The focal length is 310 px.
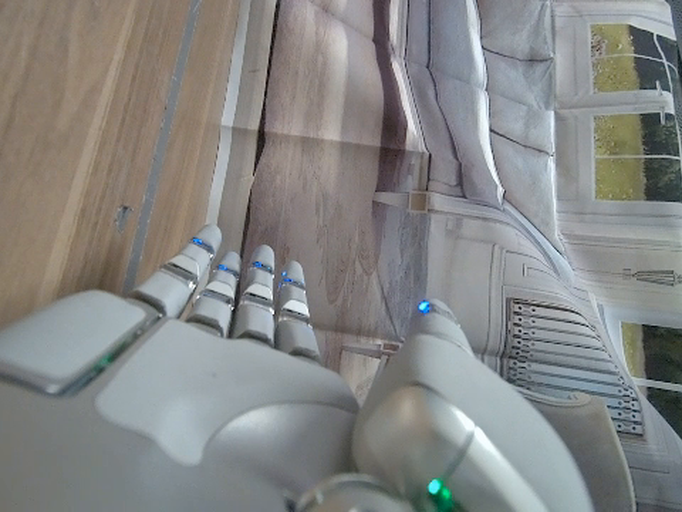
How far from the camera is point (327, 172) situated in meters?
0.432

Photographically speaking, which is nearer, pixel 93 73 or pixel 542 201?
pixel 93 73

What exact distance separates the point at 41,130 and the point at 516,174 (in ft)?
2.106

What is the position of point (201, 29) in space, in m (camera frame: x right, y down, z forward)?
(-0.132, -0.196, 0.285)

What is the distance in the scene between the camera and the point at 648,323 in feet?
1.913

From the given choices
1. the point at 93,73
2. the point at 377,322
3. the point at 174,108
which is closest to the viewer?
the point at 93,73

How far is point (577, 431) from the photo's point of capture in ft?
1.415

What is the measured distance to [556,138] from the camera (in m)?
0.656

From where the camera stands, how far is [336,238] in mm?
418

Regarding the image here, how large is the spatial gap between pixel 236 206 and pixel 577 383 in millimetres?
486

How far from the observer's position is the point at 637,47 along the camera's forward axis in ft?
2.234

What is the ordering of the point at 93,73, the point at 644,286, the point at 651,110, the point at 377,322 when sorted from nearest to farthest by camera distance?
the point at 93,73
the point at 377,322
the point at 644,286
the point at 651,110

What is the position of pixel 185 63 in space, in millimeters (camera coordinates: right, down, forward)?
(-132, -150, 254)

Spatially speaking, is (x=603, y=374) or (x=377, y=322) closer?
(x=377, y=322)

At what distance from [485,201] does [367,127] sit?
18.6 cm

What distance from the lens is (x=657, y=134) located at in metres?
0.630

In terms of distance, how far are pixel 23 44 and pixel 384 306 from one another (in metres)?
0.377

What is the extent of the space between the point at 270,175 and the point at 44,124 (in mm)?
316

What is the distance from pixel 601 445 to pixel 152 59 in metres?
0.607

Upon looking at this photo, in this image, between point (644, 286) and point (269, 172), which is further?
point (644, 286)

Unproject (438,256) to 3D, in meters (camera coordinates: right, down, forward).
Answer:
(0.123, 0.001, 0.431)

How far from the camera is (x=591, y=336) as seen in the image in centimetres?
45.6

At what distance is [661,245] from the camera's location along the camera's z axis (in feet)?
1.950
